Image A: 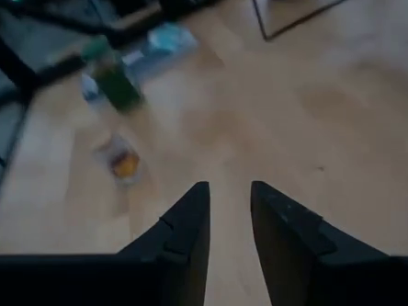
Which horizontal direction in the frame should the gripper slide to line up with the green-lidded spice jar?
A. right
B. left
B.
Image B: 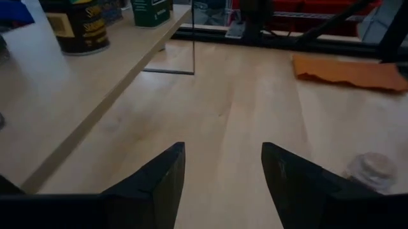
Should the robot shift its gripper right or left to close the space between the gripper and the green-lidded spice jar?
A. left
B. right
A.
